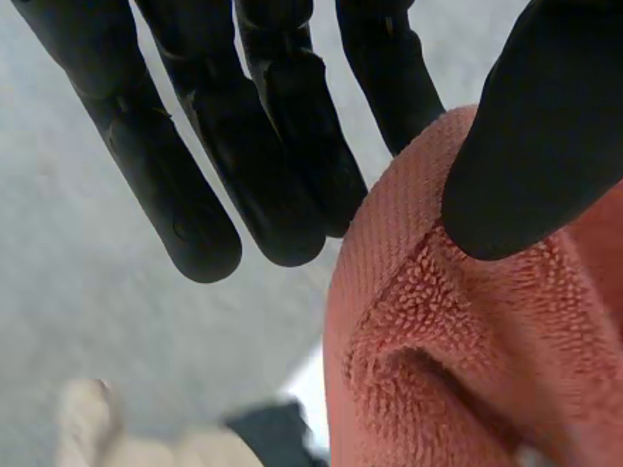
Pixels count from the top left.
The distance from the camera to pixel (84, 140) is 697 mm.
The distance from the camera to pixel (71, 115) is 694 mm.
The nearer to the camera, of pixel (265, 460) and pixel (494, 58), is pixel (265, 460).
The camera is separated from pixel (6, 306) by 654 mm.
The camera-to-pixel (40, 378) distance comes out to 661 mm.
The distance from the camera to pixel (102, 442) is 409 mm.
